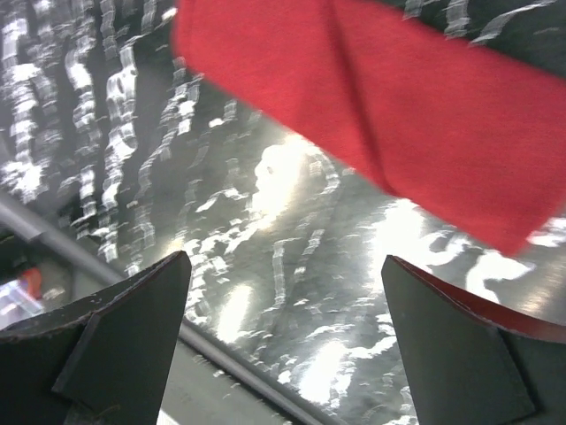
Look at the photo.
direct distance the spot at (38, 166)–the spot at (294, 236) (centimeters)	32.3
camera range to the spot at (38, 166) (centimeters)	39.4
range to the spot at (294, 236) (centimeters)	27.8
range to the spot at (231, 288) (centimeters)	32.3
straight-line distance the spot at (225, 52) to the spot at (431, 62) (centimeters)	12.8
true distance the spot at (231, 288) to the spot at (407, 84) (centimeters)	22.6
